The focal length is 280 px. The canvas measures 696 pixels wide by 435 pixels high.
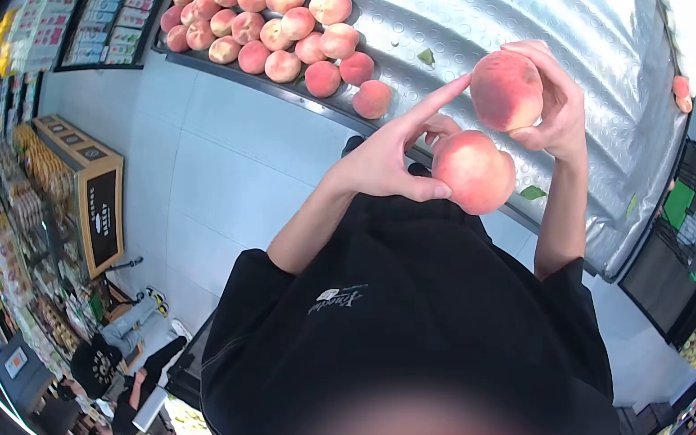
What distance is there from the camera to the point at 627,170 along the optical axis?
1.380 ft

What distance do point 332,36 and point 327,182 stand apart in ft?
1.050

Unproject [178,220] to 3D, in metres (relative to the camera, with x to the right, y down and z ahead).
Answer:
(-1.418, 0.013, 1.998)

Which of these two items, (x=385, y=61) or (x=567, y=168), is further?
(x=385, y=61)

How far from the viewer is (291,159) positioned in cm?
156.5

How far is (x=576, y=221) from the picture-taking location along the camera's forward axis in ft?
0.916

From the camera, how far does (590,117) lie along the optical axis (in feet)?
1.311

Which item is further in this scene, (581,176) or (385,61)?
(385,61)

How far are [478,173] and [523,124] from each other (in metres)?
0.060

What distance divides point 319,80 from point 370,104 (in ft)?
0.381

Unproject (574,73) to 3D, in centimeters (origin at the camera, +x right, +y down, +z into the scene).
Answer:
(45.0, -30.4, 36.1)

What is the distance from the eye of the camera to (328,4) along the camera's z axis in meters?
0.395

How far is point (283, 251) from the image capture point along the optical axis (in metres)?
0.378

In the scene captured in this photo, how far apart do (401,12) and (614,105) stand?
1.650 feet

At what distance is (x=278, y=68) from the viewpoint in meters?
0.502

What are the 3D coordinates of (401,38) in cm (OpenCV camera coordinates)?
(10.0, -36.3, 46.6)

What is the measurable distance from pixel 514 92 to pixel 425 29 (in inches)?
15.03

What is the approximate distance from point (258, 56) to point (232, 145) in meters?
1.280

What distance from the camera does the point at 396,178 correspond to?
0.842 feet

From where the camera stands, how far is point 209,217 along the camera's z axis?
190.1 centimetres
